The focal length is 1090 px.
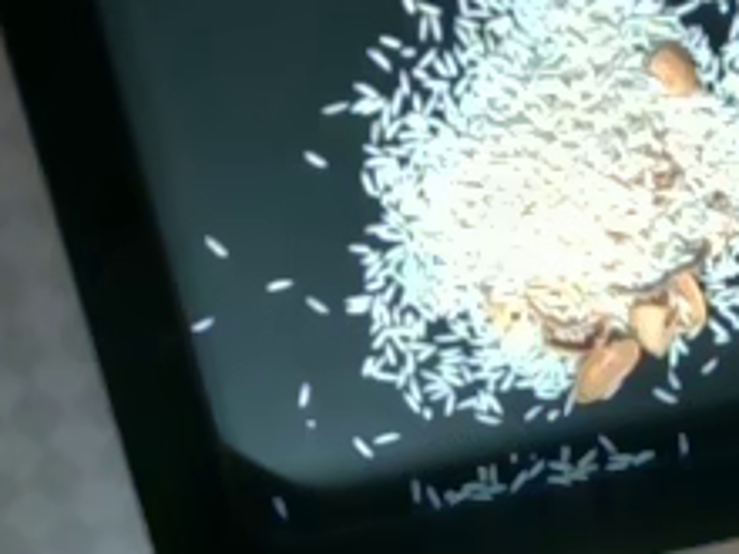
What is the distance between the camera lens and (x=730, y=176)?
0.273 metres

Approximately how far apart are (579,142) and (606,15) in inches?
1.27

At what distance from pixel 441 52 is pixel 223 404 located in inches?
4.26

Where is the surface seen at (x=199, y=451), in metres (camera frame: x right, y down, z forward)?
(-0.043, 0.046, 0.292)

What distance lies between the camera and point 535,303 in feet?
0.929

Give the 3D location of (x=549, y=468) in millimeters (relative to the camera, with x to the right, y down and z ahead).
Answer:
(49, 52, 290)

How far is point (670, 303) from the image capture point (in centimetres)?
27.9

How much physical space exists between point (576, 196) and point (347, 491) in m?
0.100

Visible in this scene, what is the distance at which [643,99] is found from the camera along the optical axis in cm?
27.3

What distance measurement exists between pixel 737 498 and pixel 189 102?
17.3cm

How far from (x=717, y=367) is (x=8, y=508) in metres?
0.194

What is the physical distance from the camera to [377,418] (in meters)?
0.293

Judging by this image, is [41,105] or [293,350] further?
[293,350]

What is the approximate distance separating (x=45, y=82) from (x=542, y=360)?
13.9 cm

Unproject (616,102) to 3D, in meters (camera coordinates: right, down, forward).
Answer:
(0.063, -0.044, 0.274)

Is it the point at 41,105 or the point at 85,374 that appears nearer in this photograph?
the point at 41,105

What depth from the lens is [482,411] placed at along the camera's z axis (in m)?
0.289

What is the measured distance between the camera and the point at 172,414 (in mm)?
285

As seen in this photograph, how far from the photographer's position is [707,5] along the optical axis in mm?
269

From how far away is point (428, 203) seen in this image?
0.283m
